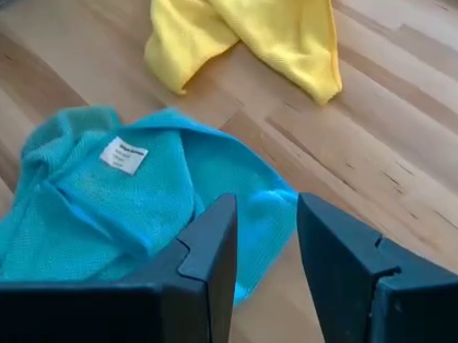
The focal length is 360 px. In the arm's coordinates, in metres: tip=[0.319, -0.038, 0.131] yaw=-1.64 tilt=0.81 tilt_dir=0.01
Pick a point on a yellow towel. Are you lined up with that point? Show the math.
Yellow towel: pixel (254, 4)
Going straight down, the gripper lands at: (272, 264)
Offset right in the picture ≈ -0.008 m
Offset up in the picture ≈ 0.219 m
Picture right, in the arm's axes = (cos(yaw), sin(yaw)) = (cos(-1.64), sin(-1.64)) = (-0.069, -0.998)
Picture up, in the arm's axes = (-sin(yaw), cos(yaw)) = (0.998, -0.069)
Move = offset right × picture right + offset up × picture up = -0.008 × (-0.069, -0.998) + 0.219 × (0.998, -0.069) = (0.219, -0.007) m
Target = tip + move = (0.319, -0.038) + (0.219, -0.007) = (0.538, -0.045) m
Distance to move = √(0.219² + (-0.007)²) = 0.219 m
Lined up (within 0.02 m)? 0.219 ≥ 0.02, so no
